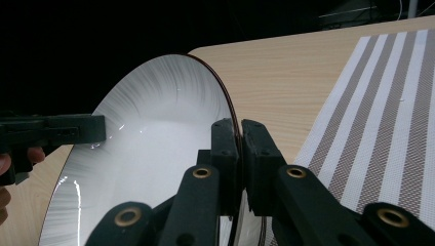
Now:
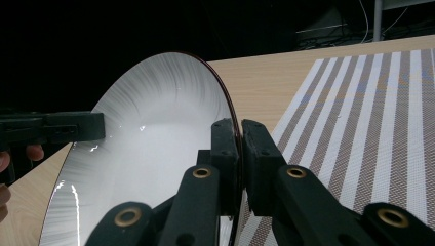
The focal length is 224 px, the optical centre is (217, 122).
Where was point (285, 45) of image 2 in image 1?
[307, 30]
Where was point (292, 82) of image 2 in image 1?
[334, 62]
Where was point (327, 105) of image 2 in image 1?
[383, 86]
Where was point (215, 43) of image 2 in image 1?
[233, 28]
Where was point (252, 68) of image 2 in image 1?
[283, 48]
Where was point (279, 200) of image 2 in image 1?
on the gripper
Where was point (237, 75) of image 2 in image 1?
[266, 56]
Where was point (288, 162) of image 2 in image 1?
[342, 152]
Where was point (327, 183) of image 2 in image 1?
[399, 180]
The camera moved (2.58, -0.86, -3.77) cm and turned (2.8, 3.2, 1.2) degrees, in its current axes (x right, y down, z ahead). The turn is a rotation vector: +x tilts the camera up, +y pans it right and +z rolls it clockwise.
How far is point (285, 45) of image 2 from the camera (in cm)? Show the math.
Match in image 1: (307, 30)
Lens distortion: small
With the camera's turn undone = (307, 30) rotated by (-2.8, -3.2, -1.2) degrees = (290, 43)
Parallax in x = 290 - 285 = 5 px, too small to triangulate
Depth by eye ~ 197.1 cm
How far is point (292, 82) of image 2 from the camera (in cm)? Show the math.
Match in image 1: (334, 62)
Lens distortion: small
With the camera's turn undone = (334, 62) rotated by (-2.8, -3.2, -1.2) degrees = (316, 73)
Parallax in x = 316 - 292 = 24 px
Pixels from centre = 316 - 217 = 99 px
Depth = (focal length * move right - pixels from centre * move ahead) / parallax = (224 * 2.58 - 99 * (-3.77)) / 24 = (577.92 - (-373.23)) / 24 = 951.15 / 24 = 39.6 cm
